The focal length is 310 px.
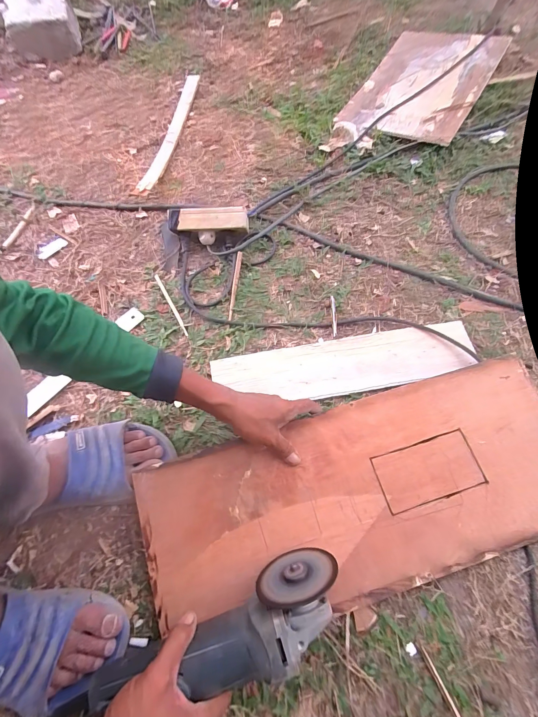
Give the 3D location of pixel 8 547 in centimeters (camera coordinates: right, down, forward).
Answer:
(-36.8, 26.7, 44.1)

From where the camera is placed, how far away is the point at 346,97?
839 mm

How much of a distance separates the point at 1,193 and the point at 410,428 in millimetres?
993

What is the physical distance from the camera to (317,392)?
51.9 centimetres

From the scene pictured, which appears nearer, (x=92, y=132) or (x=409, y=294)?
(x=409, y=294)

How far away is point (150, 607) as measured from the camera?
1.376 feet

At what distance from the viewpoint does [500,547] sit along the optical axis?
0.419m

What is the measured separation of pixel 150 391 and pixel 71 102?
95.4cm

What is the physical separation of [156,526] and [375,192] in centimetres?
78.3

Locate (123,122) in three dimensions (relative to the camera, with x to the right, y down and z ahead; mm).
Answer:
(-390, -633, 837)

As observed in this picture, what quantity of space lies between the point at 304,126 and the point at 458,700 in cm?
107.7

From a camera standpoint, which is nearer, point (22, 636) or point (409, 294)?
point (22, 636)

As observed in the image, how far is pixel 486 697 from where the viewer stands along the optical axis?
36.5cm

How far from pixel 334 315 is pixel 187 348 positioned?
0.913 feet

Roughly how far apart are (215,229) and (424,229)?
1.462 feet

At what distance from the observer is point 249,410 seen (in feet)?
1.320

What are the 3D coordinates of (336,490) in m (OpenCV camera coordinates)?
(0.095, 0.187, 0.444)

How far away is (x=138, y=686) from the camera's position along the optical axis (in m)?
0.293

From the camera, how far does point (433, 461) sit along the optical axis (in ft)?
1.491

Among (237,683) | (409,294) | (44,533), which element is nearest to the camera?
(237,683)

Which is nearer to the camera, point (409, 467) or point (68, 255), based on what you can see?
point (409, 467)

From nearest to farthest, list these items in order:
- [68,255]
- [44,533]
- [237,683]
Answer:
1. [237,683]
2. [44,533]
3. [68,255]

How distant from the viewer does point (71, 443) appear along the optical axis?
1.500 feet
